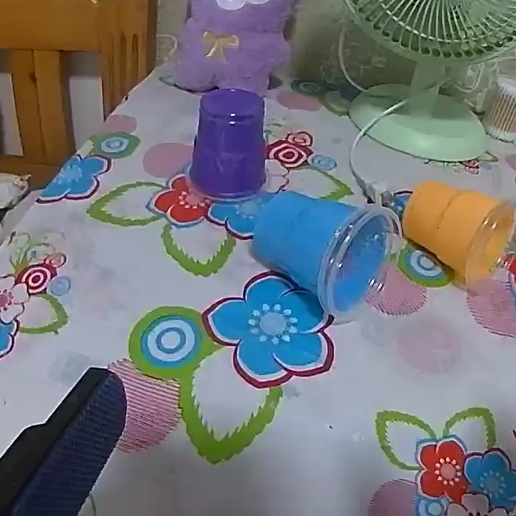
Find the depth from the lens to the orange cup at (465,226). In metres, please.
Roughly 0.350 m from the viewpoint.

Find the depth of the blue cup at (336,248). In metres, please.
Roughly 0.290 m from the viewpoint.

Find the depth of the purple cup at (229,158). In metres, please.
Roughly 0.388 m from the viewpoint.

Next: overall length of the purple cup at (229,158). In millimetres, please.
Estimated 92 mm.

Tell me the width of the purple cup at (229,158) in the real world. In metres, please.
0.057 m

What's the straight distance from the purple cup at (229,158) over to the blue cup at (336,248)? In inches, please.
5.7 in

